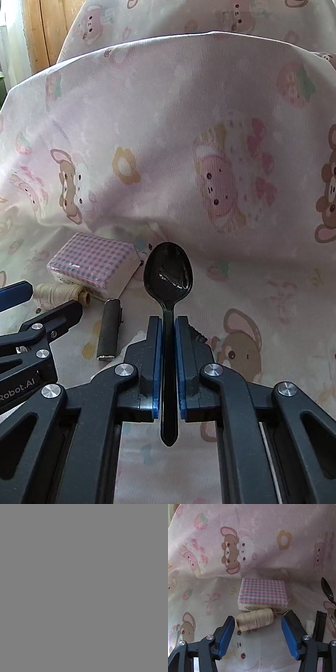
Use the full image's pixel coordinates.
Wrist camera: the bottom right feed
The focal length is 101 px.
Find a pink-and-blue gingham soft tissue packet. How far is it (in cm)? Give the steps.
Position in the image: (262, 594)
Edge pixels: (239, 594), (287, 597)
Size in pixels = √((287 − 239)² + (597 − 594)²) = 48 px
Physical size ≈ 7.2 cm
Depth = focal length × physical size / size in pixels = 101 × 7.2 / 48 = 15.2 cm
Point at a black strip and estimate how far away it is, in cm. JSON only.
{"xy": [319, 626], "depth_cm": 13.7}
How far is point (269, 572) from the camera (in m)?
0.195
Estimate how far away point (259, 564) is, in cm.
17.8
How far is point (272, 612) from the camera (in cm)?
13.4
